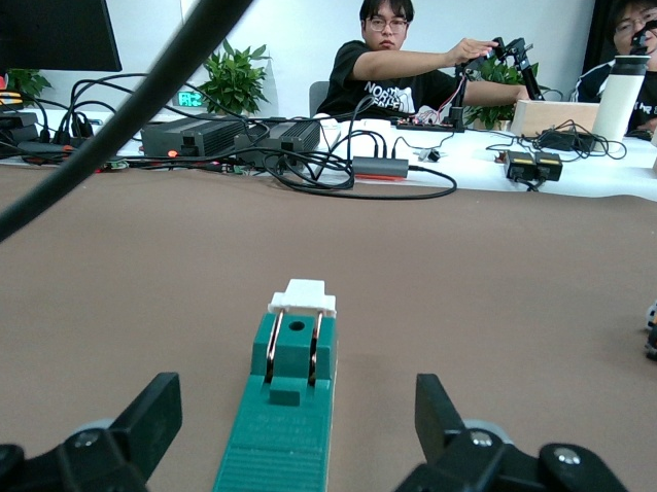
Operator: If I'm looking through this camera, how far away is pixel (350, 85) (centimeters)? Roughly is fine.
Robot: ~155 centimeters.
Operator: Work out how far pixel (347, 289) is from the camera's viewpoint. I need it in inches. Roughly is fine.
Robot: ~14 inches.
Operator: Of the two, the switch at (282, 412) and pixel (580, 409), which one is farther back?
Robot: Pixel (580, 409).
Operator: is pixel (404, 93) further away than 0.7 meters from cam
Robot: Yes.
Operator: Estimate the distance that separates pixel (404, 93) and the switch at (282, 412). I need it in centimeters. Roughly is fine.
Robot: ~164 centimeters.
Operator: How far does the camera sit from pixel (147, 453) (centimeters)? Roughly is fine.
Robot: ~12 centimeters.
